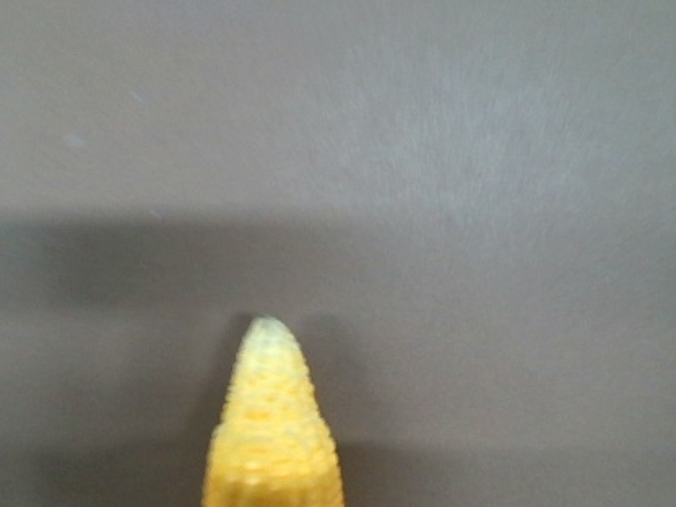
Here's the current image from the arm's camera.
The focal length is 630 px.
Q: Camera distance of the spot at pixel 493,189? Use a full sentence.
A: The distance between the camera and the spot at pixel 493,189 comes out to 204 millimeters.
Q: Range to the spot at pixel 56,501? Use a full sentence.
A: From where the picture was taken, the spot at pixel 56,501 is about 204 millimeters away.
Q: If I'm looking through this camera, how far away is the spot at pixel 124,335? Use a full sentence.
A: The spot at pixel 124,335 appears at a camera distance of 201 millimeters.
